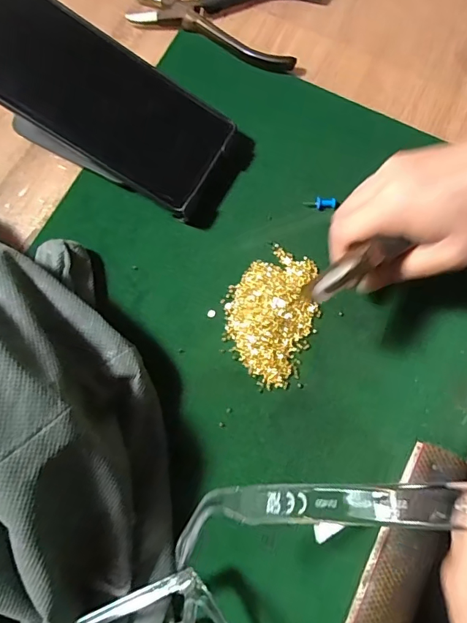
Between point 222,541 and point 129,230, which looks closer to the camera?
point 222,541

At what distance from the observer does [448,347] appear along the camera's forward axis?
28.3 cm

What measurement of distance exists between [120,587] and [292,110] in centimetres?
31.5

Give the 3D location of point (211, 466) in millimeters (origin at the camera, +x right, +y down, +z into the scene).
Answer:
(-12, 93, 286)

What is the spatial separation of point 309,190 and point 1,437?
0.748ft

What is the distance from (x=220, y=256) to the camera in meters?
0.310

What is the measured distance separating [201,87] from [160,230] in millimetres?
121

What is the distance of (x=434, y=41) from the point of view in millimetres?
326

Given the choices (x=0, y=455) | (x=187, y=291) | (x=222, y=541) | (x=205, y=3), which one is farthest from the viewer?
(x=205, y=3)

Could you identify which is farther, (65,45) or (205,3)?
(205,3)

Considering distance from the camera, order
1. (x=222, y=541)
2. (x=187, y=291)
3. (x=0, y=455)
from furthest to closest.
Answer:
(x=187, y=291)
(x=222, y=541)
(x=0, y=455)

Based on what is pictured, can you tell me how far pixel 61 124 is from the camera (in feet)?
0.943

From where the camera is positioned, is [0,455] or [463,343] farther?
[463,343]

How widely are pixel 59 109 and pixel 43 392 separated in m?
0.179

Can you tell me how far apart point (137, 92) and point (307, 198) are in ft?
0.431

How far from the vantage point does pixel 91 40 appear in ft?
0.949

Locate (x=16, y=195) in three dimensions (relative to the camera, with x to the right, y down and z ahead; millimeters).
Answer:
(-154, -84, 339)

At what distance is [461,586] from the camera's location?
4.07 inches

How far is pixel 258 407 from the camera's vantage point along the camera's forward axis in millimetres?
289

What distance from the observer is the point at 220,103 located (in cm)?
34.0

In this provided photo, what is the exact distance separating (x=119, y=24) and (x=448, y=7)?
0.854 ft

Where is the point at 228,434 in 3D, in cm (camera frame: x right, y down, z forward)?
(-0.2, 7.5, 28.8)

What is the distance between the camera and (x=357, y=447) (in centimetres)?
27.9
